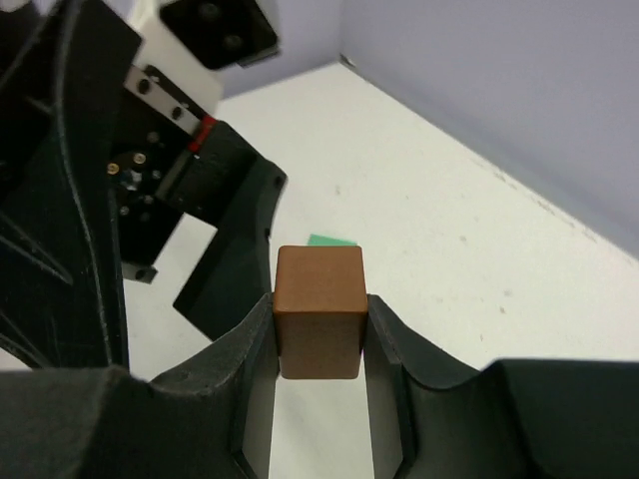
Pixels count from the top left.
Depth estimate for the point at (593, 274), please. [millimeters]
I'd estimate 464 millimeters.
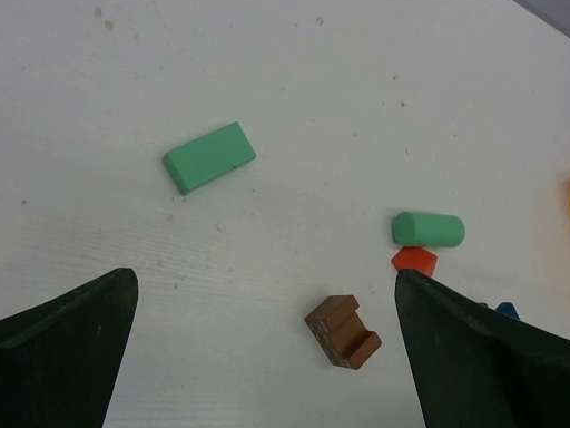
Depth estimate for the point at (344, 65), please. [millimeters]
I'd estimate 393 millimeters.
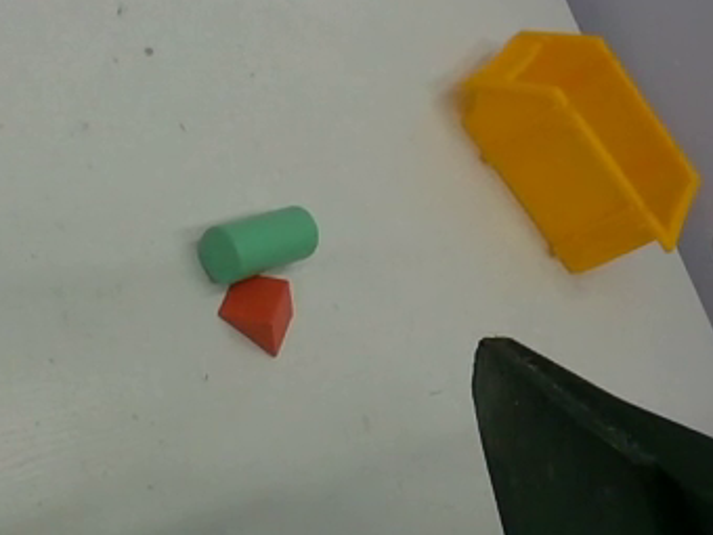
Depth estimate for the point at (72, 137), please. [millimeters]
I'd estimate 385 millimeters.
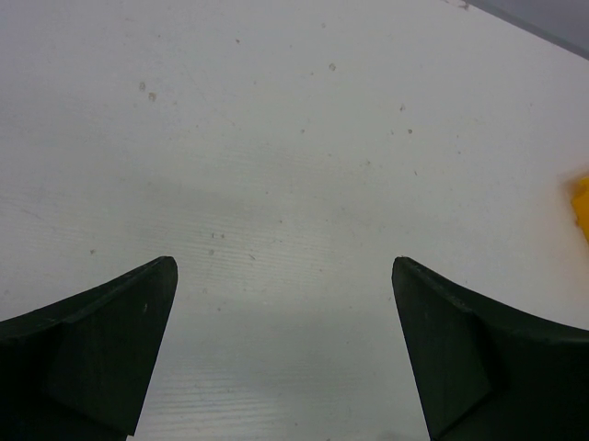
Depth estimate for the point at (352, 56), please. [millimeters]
I'd estimate 376 millimeters.
